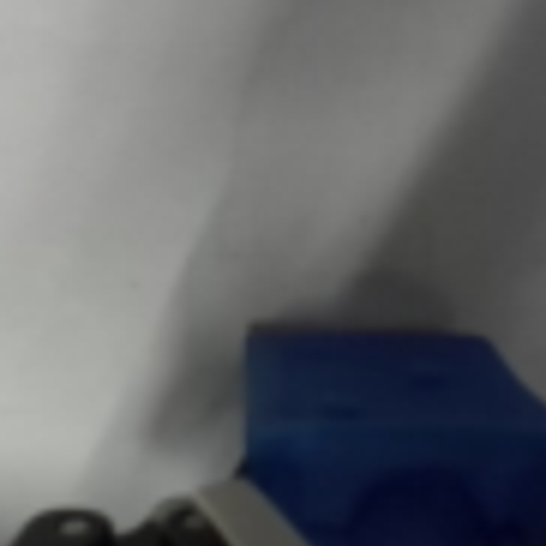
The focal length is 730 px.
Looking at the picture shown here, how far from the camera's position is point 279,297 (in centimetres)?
16.2

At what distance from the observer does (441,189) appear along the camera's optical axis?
0.515ft

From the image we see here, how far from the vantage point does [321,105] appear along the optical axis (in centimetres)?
15.3

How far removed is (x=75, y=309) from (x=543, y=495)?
0.338 feet

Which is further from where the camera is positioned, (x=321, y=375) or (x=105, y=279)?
(x=105, y=279)

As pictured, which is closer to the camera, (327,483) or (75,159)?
(327,483)

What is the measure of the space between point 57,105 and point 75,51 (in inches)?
0.44

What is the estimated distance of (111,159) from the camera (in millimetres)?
155

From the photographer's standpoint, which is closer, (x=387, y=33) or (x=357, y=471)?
(x=357, y=471)

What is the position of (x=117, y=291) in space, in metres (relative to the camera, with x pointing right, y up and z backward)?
(-0.035, -0.004, -0.161)

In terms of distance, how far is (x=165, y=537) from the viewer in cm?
10.5

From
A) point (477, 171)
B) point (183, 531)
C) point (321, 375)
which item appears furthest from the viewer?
point (477, 171)

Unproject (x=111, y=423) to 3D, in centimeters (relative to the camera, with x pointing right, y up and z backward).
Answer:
(-3.9, -3.6, -16.8)

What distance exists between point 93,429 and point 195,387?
0.027 m

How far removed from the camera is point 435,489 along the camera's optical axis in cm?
11.6

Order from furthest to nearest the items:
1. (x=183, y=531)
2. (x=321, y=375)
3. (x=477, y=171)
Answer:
(x=477, y=171)
(x=321, y=375)
(x=183, y=531)

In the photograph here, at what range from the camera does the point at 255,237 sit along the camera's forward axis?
6.25 inches

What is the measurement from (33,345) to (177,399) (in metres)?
0.035

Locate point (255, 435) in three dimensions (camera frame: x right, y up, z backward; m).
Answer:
(-0.003, -0.027, -0.117)

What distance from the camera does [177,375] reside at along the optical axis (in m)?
0.165

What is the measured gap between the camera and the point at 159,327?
0.534 ft

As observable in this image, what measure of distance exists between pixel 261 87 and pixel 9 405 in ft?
0.302
